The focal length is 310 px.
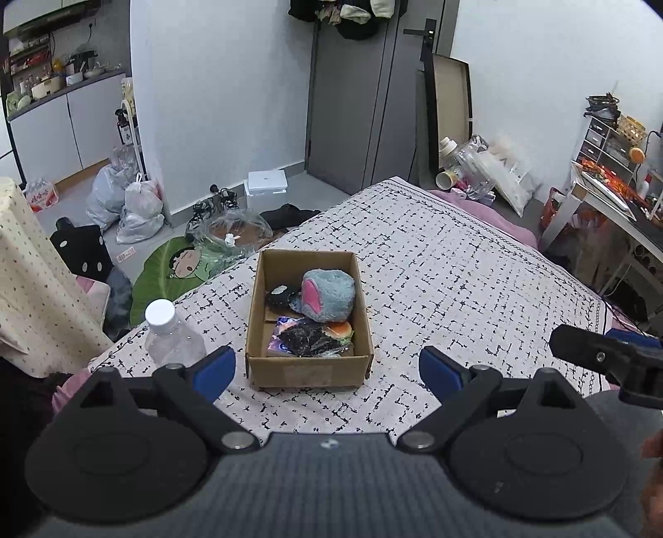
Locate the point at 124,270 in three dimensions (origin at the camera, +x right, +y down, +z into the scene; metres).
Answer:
(-0.904, -0.026, 1.160)

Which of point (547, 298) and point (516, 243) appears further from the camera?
point (516, 243)

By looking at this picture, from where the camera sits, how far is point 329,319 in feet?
1.453

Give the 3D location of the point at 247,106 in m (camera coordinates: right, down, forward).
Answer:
(-0.404, -0.852, 1.338)

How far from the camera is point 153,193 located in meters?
1.243

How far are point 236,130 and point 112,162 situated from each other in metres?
0.681

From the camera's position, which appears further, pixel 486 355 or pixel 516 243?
pixel 516 243

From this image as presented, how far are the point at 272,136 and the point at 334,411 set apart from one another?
1541mm

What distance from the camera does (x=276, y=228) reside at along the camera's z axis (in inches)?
54.71

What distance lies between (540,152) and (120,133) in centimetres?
192.3

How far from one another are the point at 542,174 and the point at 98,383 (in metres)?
1.342

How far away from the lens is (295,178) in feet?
6.008

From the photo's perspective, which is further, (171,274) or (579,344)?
(171,274)

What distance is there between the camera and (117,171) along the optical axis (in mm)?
1210

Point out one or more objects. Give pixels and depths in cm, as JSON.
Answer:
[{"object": "cardboard box", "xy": [309, 373], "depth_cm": 37.5}]

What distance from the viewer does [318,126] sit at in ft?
5.454

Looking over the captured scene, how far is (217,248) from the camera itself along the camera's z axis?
124.9 cm

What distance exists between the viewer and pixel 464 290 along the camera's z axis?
58.0 centimetres
